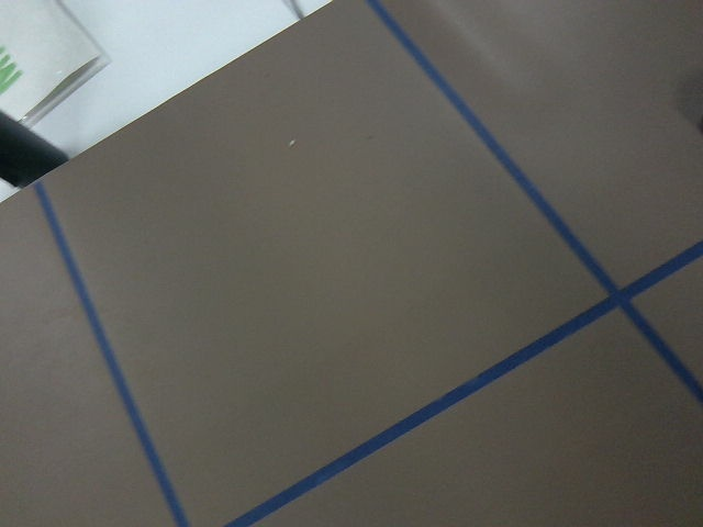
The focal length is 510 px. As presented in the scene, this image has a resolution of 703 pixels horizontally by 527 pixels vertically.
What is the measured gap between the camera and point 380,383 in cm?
42.1

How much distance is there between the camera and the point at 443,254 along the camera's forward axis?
17.36 inches

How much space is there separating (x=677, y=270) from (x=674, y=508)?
0.573ft

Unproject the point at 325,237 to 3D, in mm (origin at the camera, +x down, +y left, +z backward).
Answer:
(-26, 24, -463)

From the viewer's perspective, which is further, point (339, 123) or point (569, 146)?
point (339, 123)

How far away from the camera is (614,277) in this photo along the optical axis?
16.03 inches

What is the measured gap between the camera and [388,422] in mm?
411

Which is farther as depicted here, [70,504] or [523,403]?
[70,504]

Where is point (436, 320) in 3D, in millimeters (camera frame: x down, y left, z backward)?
(45, -71, -428)

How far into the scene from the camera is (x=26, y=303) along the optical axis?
1.629 ft

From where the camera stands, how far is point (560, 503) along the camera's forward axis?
14.80 inches

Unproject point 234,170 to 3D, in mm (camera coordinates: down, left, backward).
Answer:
(-93, 114, -498)

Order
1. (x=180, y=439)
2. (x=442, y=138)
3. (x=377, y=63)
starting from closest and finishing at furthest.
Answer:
(x=180, y=439) → (x=442, y=138) → (x=377, y=63)

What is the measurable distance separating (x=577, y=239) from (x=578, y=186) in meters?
0.053

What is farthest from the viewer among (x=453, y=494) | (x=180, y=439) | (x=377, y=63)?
(x=377, y=63)

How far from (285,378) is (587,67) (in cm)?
39.0

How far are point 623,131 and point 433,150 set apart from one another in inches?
6.46

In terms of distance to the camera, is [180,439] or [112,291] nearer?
[180,439]

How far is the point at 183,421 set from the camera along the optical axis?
44.0 centimetres

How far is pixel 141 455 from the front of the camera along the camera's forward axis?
1.439 ft

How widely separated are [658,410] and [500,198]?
0.673 feet

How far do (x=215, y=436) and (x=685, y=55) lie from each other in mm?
531

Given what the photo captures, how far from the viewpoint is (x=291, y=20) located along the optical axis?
1.764 feet
